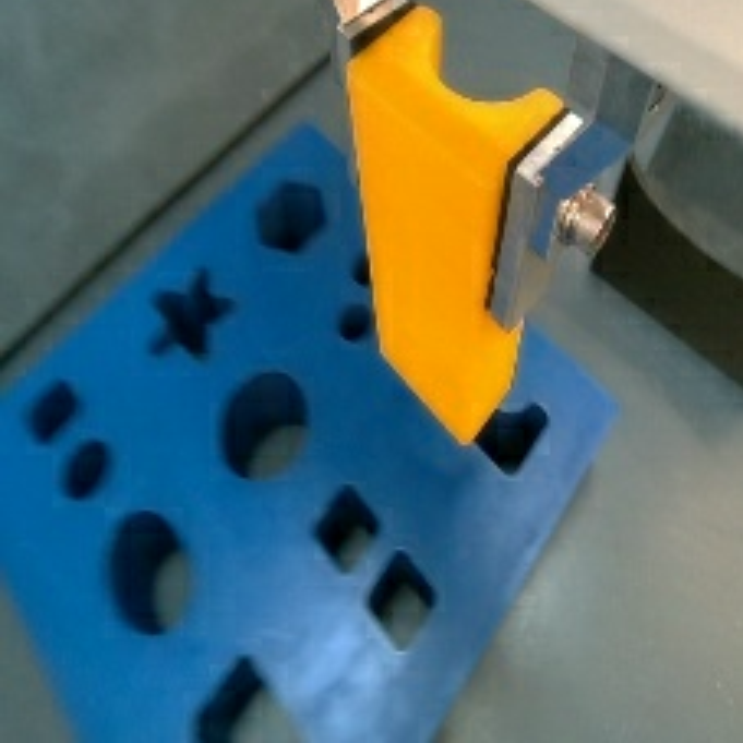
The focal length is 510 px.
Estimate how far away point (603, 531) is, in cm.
26.6
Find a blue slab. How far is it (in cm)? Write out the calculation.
Position in the image: (135, 443)
Edge pixels: (79, 329), (467, 676)
Size in the image = sqrt((467 - 79)**2 + (676 - 329)**2) = 521 px
Physical size ~ 22.8 cm
Distance = focal length * physical size / size in the image = 510 * 22.8 / 521 = 22.3 cm
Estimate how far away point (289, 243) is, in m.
0.331
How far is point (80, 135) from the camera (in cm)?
32.2
